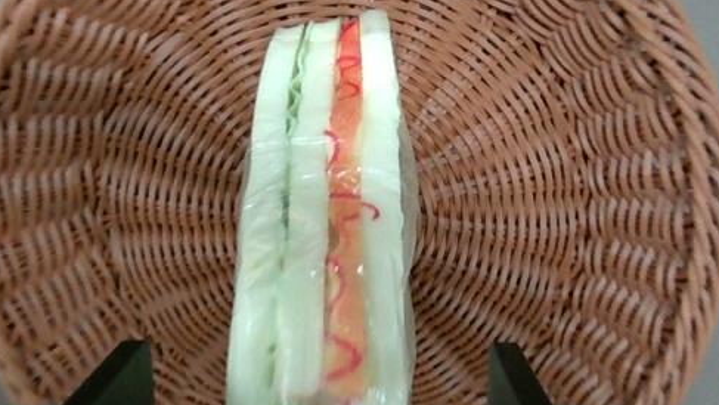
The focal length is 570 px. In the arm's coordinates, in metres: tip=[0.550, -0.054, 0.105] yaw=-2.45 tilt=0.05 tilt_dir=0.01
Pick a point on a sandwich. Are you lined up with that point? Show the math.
Sandwich: pixel (327, 278)
Where the gripper would land: (324, 350)
Offset right in the picture ≈ 0.001 m
Offset up in the picture ≈ 0.022 m
Picture right, in the arm's axes = (cos(yaw), sin(yaw)) = (cos(-2.45), sin(-2.45)) = (-0.770, -0.638)
Picture up, in the arm's axes = (-sin(yaw), cos(yaw)) = (0.638, -0.770)
Move = offset right * picture right + offset up * picture up = 0.001 * (-0.770, -0.638) + 0.022 * (0.638, -0.770) = (0.013, -0.018) m
Target = tip + move = (0.550, -0.054) + (0.013, -0.018) = (0.563, -0.072) m
Distance to move = sqrt(0.013^2 + (-0.018)^2) = 0.022 m
Lined up (within 0.02 m)? 0.022 >= 0.02, so no
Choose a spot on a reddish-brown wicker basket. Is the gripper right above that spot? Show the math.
Reddish-brown wicker basket: pixel (555, 101)
Where the gripper would land: (324, 350)
Offset right in the picture ≈ 0.091 m
Offset up in the picture ≈ 0.068 m
Picture right, in the arm's axes = (cos(yaw), sin(yaw)) = (cos(-2.45), sin(-2.45)) = (-0.770, -0.638)
Picture up, in the arm's axes = (-sin(yaw), cos(yaw)) = (0.638, -0.770)
Move = offset right * picture right + offset up * picture up = 0.091 * (-0.770, -0.638) + 0.068 * (0.638, -0.770) = (-0.027, -0.110) m
Target = tip + move = (0.550, -0.054) + (-0.027, -0.110) = (0.523, -0.164) m
Distance to move = sqrt((-0.027)^2 + (-0.110)^2) = 0.113 m
Lined up (within 0.02 m)? 0.113 >= 0.02, so no
